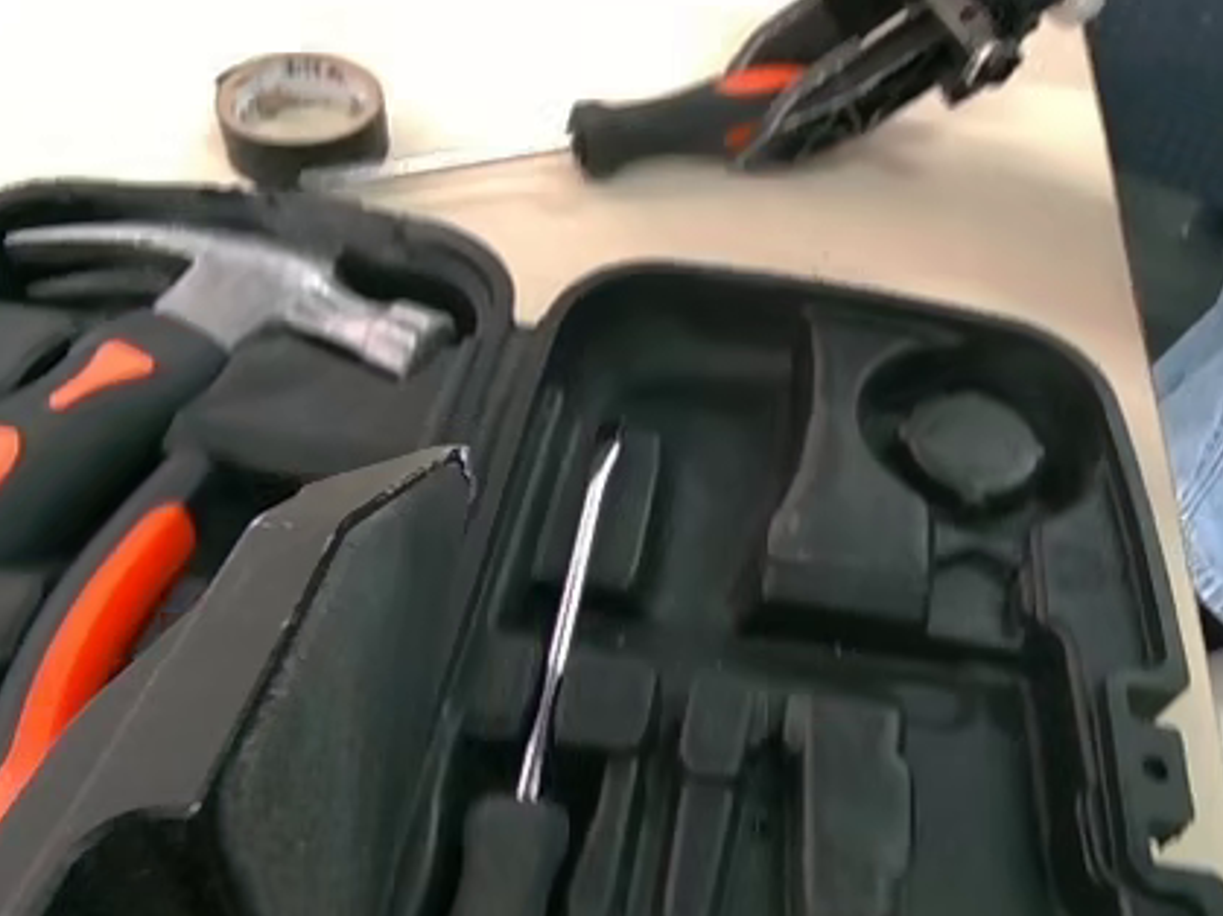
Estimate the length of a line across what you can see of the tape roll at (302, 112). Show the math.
Physical size: about 4.9 cm
Edges: (222, 139), (380, 88)
Apparent size = sqrt((380 - 222)^2 + (139 - 88)^2) = 166 px
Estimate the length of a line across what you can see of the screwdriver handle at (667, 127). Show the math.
Physical size: about 6.2 cm
Edges: (574, 147), (768, 107)
Apparent size = sqrt((768 - 574)^2 + (147 - 107)^2) = 198 px
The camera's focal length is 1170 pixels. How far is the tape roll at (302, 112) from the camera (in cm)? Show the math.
Distance = focal length * physical size / apparent size = 1170 * 4.9 / 166 = 34.5 cm
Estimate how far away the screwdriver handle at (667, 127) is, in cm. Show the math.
Distance = focal length * physical size / apparent size = 1170 * 6.2 / 198 = 36.6 cm
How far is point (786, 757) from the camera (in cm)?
21.2
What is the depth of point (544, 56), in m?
0.39
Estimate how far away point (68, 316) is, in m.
0.27
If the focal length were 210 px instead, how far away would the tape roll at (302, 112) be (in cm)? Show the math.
Distance = focal length * physical size / apparent size = 210 * 4.9 / 166 = 6.2 cm
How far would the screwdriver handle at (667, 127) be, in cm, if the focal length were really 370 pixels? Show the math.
Distance = focal length * physical size / apparent size = 370 * 6.2 / 198 = 11.6 cm
